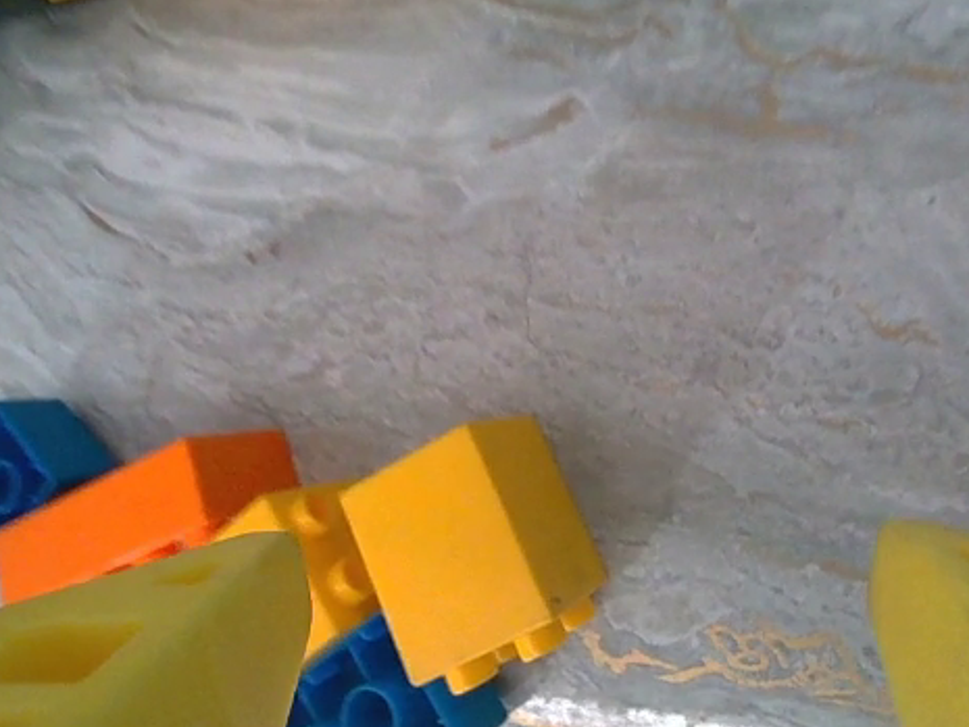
(1) If the yellow brick at [471, 550] and the orange brick at [140, 509] swapped places, on which side of the orange brick at [140, 509] would the yellow brick at [471, 550] then be in the image, right or left?
Solution: left
(2) Cutting away the image from the top down, is the larger blue brick at [380, 707] gone before the small blue brick at [15, 467]?
Solution: no
(3) Between the claim that the small blue brick at [15, 467] is further left than the larger blue brick at [380, 707] and the claim that the larger blue brick at [380, 707] is further left than the small blue brick at [15, 467], which is mistaken, the second claim or the first claim?
Solution: the second claim
(4) Starting at the larger blue brick at [380, 707] in the picture, which direction, right or left, leads horizontally to the small blue brick at [15, 467]?
Solution: left
(5) If the camera pans right, does the orange brick at [140, 509] leave the frame earlier or later than whatever is at the centre right now?
Solution: earlier
